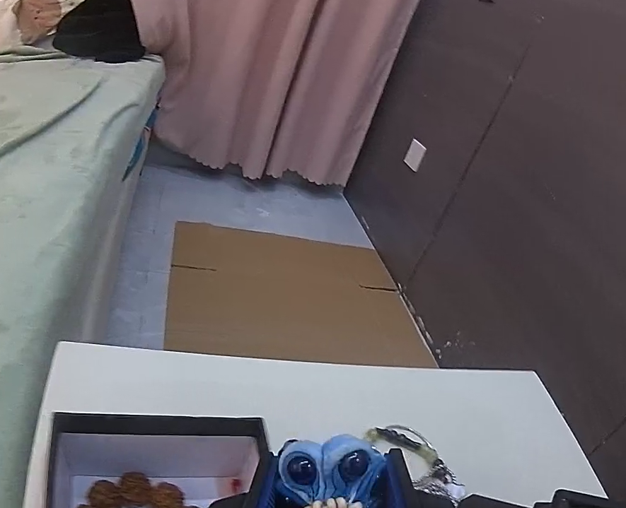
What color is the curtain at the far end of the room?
Pink
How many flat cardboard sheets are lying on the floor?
One
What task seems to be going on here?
It looks like small ornaments and beaded items on a white table are being handled, perhaps sorted into or out of a box.
What distance separates the spot at (325, 502) from the camera? In centimetres, please. Digits only.
9.6
